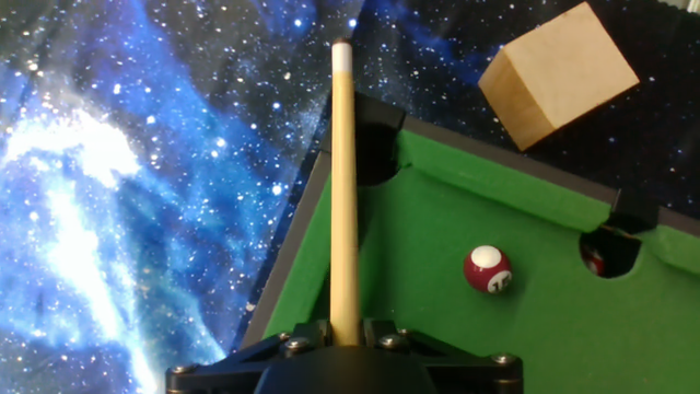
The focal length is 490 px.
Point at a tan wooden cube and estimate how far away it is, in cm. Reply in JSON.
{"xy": [557, 71], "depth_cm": 28.4}
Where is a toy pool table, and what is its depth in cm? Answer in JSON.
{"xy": [570, 350], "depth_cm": 26.9}
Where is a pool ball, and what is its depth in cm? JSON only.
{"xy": [487, 269], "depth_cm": 25.2}
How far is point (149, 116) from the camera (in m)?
0.342
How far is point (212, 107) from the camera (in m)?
0.342
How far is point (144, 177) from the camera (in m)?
0.336
